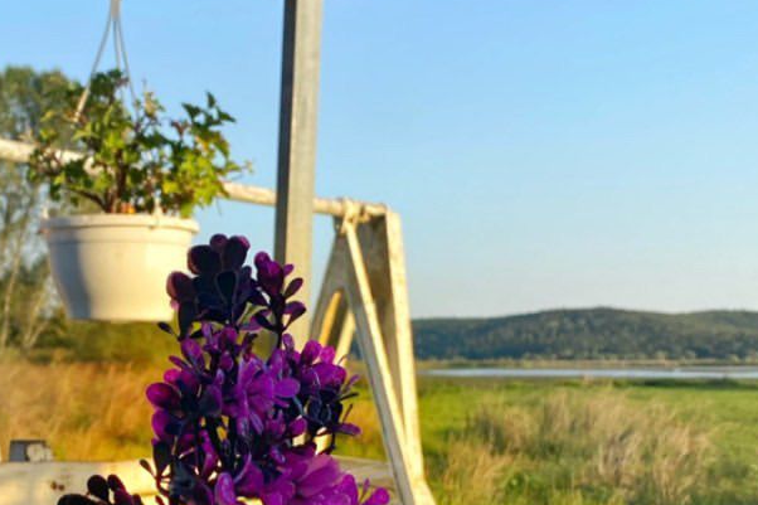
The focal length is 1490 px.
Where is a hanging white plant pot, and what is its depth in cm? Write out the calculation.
Pixel: (116, 262)
Endpoints: (52, 270), (186, 253)
Size in pixels = sqrt((186 - 52)^2 + (270 - 253)^2) = 135 px
True size ≈ 15.9 cm
Distance from the camera = focal length * true size / size in pixels = 1490 * 15.9 / 135 = 175.5 cm
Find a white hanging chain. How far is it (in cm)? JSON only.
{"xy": [111, 22], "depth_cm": 178.0}
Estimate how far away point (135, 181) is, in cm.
180.3
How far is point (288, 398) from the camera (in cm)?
73.0
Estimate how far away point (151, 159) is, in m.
1.803
